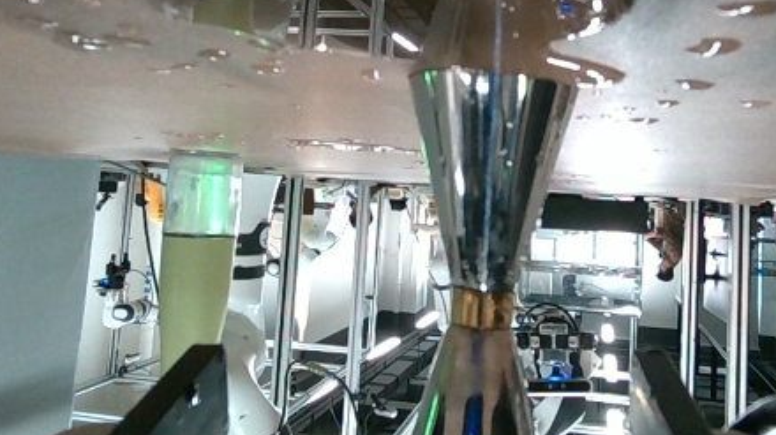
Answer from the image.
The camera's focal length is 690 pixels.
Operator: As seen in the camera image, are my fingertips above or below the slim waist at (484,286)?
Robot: The fingertips appear below the slim waist at (484,286) in the camera image.
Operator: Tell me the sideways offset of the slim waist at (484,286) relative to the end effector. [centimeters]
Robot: Probably 1.3 cm to the right.
